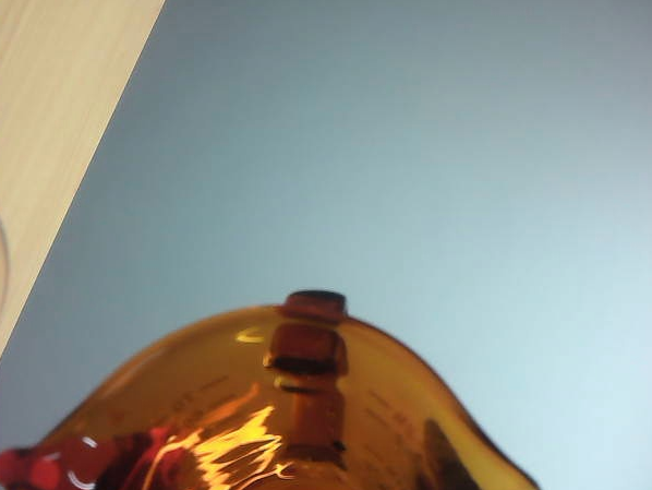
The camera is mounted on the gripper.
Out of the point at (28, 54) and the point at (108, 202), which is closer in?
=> the point at (28, 54)
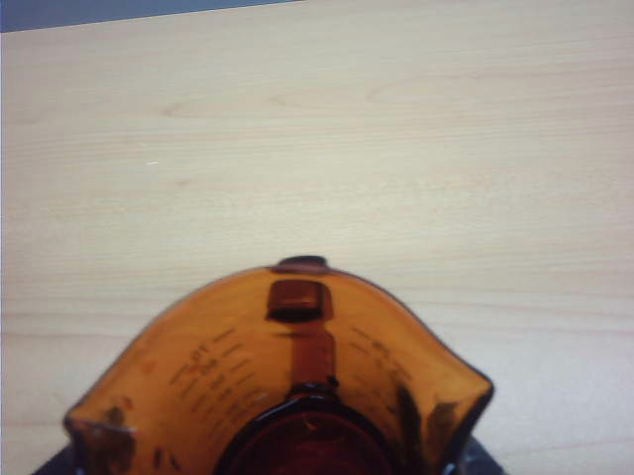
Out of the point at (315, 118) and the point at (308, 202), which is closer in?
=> the point at (308, 202)
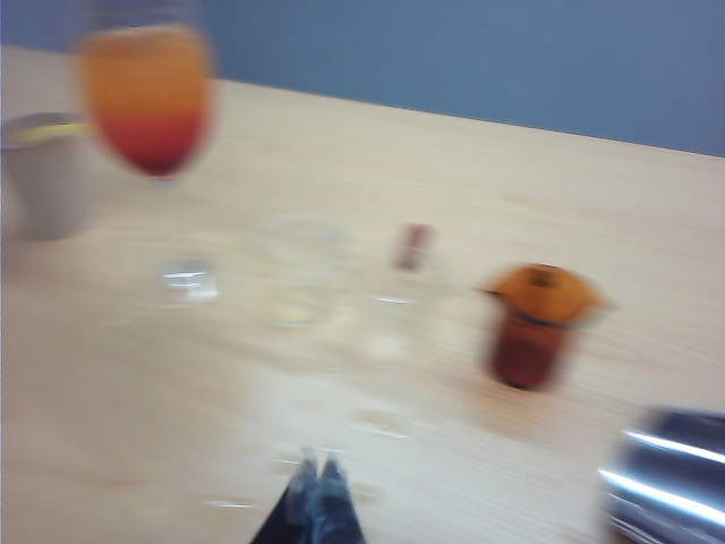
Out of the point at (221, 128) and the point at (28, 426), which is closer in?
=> the point at (28, 426)
